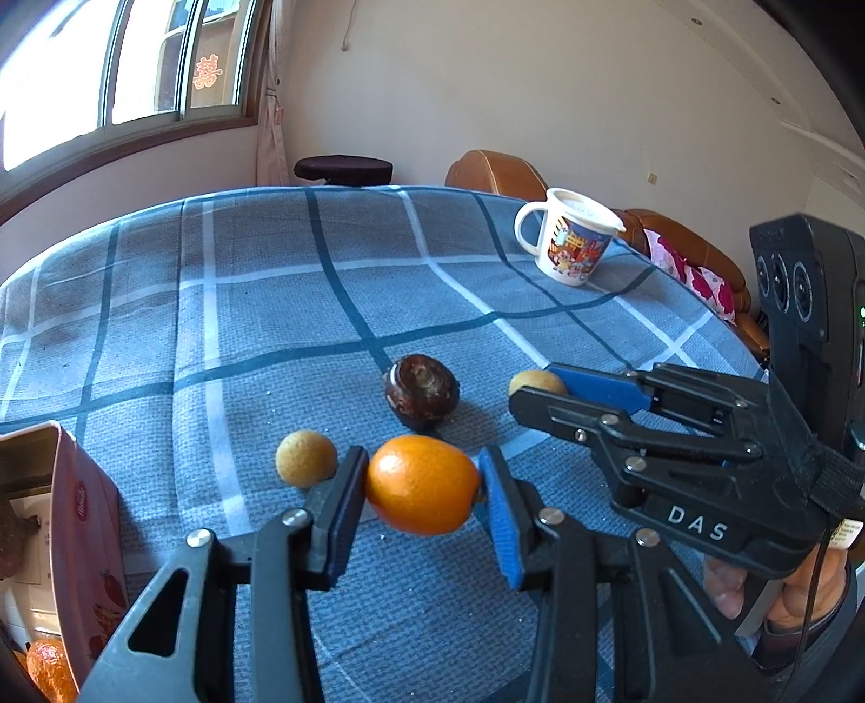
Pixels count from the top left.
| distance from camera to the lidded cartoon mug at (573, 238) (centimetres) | 32.0 |
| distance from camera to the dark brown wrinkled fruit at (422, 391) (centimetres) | 16.6 |
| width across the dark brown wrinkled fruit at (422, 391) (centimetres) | 3.9 |
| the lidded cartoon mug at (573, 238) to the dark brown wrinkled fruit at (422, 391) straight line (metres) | 0.277 |
